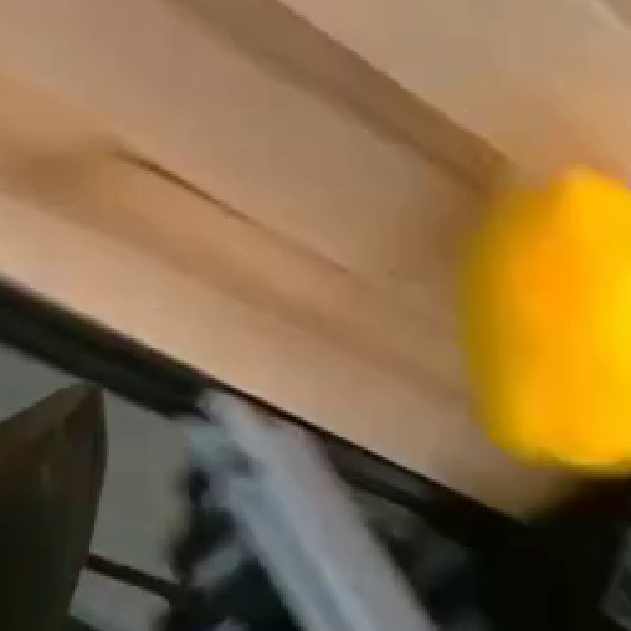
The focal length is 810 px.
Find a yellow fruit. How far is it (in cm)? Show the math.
Position in the image: (582, 286)
Endpoints: (563, 176), (605, 471)
Apparent size = √((605 - 563)² + (471 - 176)²) = 298 px
Real size ≈ 6.2 cm
Distance = focal length · real size / apparent size = 810 · 6.2 / 298 = 16.9 cm
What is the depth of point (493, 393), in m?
0.174
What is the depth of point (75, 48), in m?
0.166
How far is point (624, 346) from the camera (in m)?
0.159
